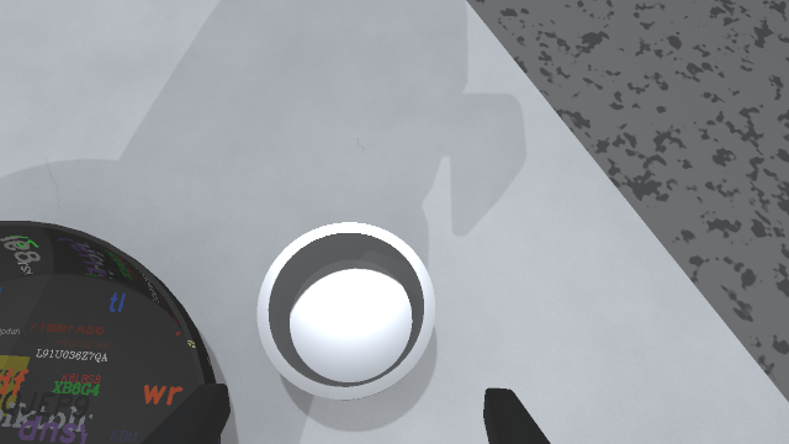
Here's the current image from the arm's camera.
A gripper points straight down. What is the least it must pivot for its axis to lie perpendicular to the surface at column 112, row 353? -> 0 deg
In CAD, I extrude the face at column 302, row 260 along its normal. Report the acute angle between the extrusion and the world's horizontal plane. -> 5 deg
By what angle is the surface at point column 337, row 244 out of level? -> 85 deg
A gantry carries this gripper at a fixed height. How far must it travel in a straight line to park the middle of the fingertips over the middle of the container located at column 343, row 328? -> 30 millimetres
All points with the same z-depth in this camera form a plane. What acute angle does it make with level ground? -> 22 deg
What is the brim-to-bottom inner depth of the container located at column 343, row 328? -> 22 millimetres
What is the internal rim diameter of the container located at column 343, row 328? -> 49 millimetres
